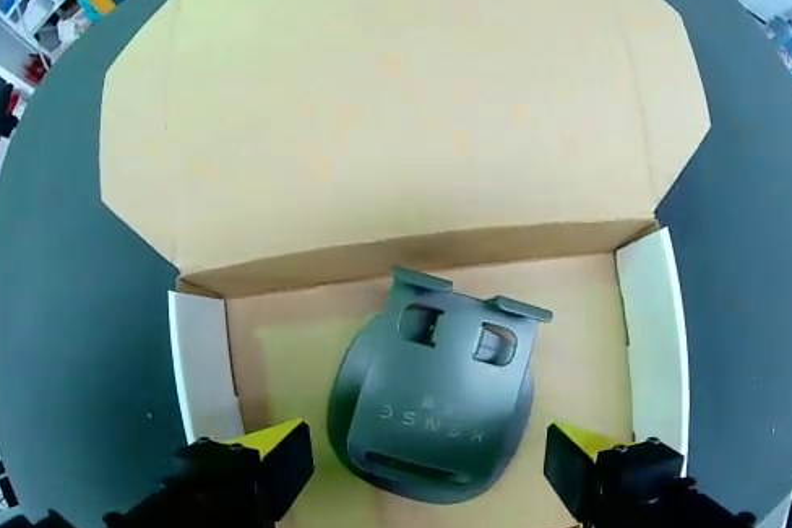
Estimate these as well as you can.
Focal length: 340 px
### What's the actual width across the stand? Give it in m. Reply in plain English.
Around 0.082 m, I'd say.

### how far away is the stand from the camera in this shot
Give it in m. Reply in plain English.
Estimated at 0.118 m.

